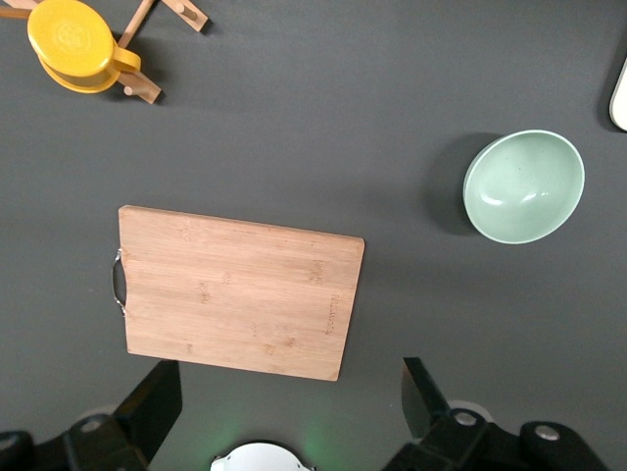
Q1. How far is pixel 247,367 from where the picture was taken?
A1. about 23.2in

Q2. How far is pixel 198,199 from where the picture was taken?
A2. about 19.9in

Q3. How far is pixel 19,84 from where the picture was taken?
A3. about 18.1in

